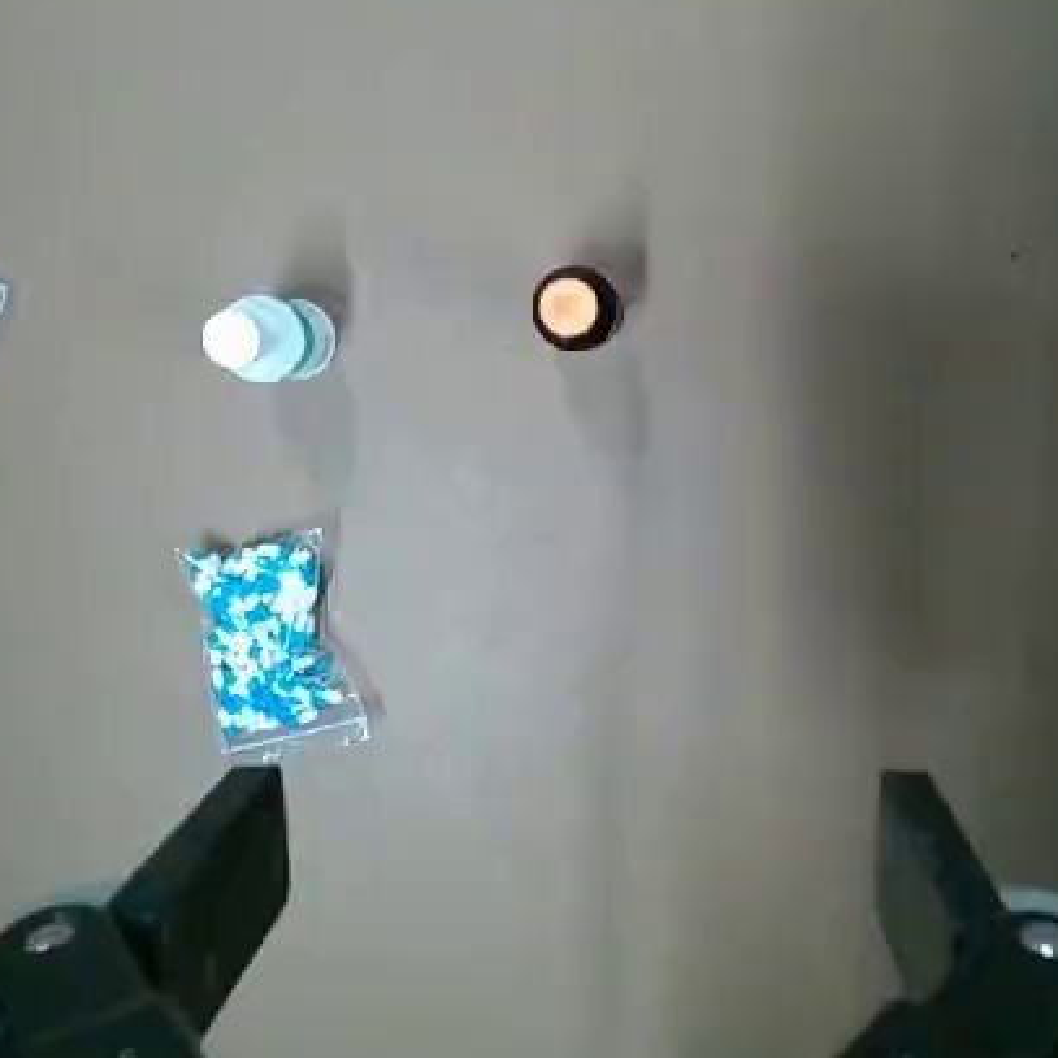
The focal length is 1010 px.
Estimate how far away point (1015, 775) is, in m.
0.62
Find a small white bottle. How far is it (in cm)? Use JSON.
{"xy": [263, 339], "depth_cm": 51.4}
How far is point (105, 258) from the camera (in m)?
0.59
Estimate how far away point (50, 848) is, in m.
0.64
